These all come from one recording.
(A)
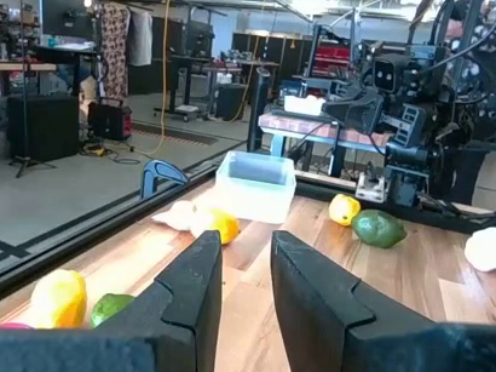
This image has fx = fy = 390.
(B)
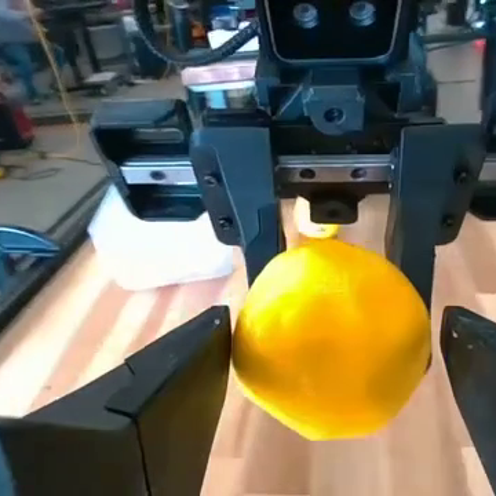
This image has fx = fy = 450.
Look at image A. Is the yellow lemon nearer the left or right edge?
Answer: left
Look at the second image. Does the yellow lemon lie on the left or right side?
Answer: right
